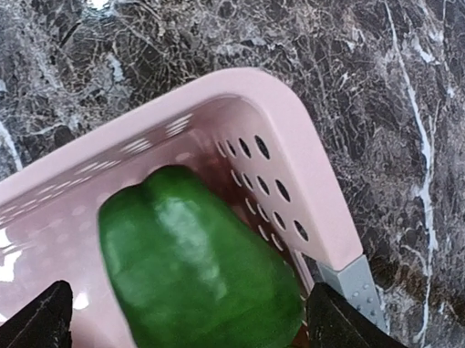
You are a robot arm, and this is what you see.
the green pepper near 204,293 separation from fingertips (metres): 0.008
